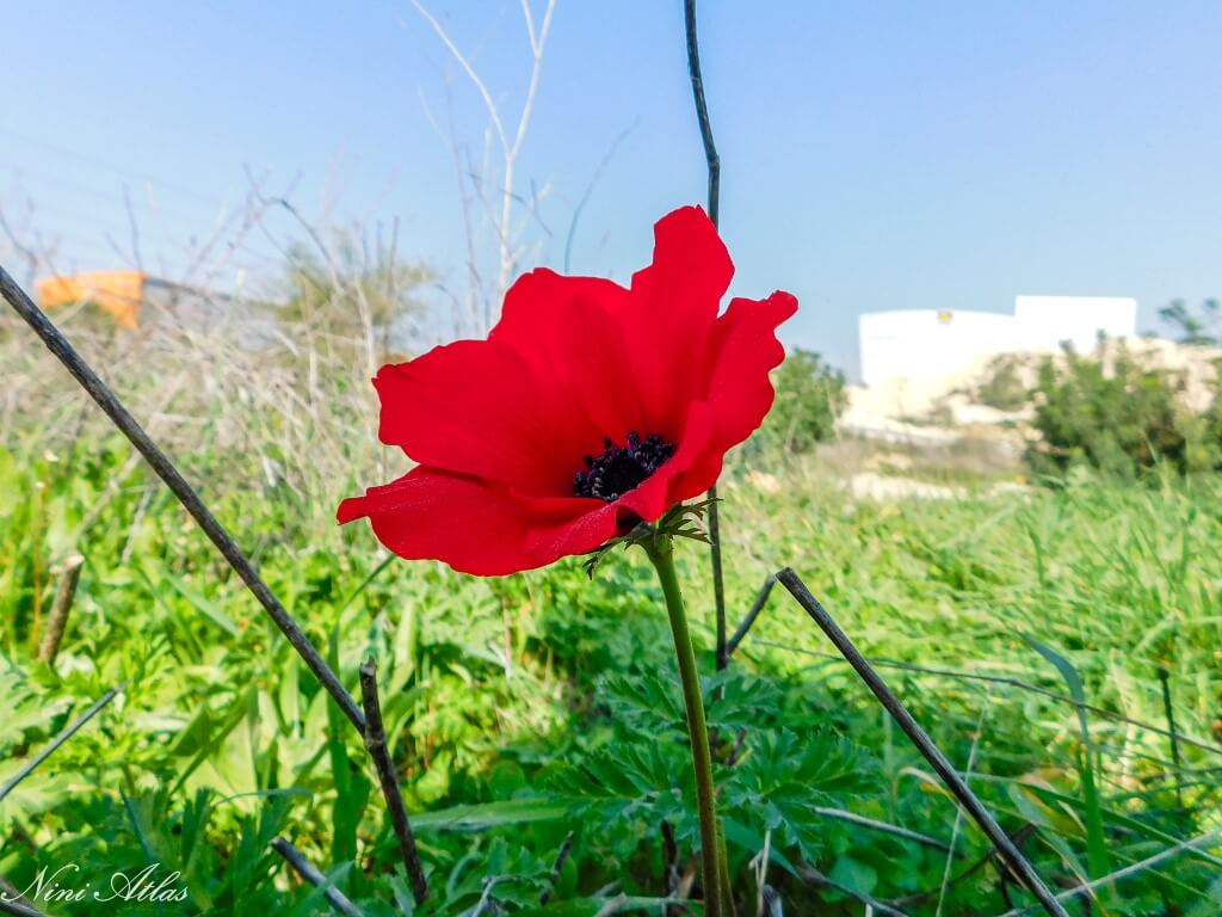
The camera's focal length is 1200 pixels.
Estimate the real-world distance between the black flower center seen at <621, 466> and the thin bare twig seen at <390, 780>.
54mm
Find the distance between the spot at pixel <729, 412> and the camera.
130mm
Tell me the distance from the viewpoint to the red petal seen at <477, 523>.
143mm
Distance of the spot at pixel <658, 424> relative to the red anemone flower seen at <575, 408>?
11mm
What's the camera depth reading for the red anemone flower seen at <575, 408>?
159mm
